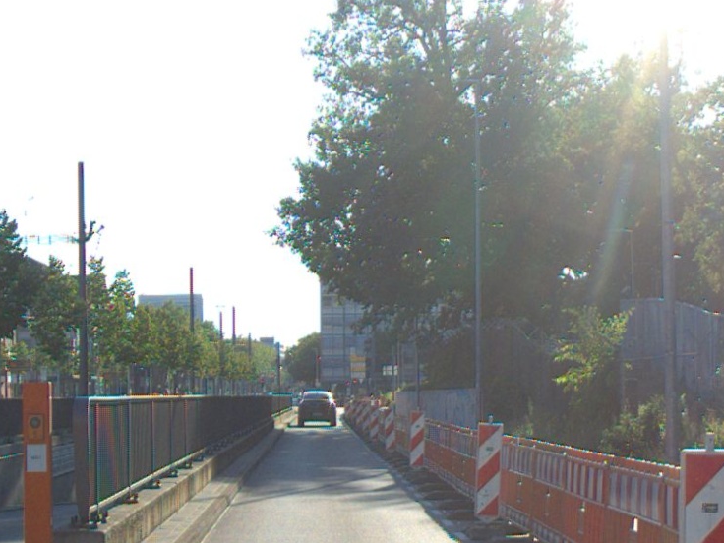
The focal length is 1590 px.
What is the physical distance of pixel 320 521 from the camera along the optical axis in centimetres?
2003

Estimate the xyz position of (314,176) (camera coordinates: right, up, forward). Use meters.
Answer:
(-2.39, 4.49, 80.15)

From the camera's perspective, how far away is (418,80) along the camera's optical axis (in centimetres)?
7072

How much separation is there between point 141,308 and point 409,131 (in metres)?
15.2

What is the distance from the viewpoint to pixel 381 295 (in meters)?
69.5

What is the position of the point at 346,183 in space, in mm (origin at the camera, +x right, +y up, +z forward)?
(-761, 4186, 80081)

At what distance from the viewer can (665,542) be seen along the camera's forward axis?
10.8m

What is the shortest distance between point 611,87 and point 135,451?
1969 inches

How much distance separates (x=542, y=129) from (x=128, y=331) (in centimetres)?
1882

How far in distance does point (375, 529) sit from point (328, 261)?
53.7m

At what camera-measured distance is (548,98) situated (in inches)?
2722

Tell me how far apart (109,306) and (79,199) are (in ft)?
16.2

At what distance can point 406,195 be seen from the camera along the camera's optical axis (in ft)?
261

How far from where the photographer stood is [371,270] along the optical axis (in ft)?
229

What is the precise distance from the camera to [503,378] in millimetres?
53486

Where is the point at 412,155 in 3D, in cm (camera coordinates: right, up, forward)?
(212, 457, 6655)

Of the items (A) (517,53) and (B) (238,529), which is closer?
(B) (238,529)

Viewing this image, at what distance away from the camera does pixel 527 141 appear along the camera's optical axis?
7163cm

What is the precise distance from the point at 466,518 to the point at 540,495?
4234 millimetres
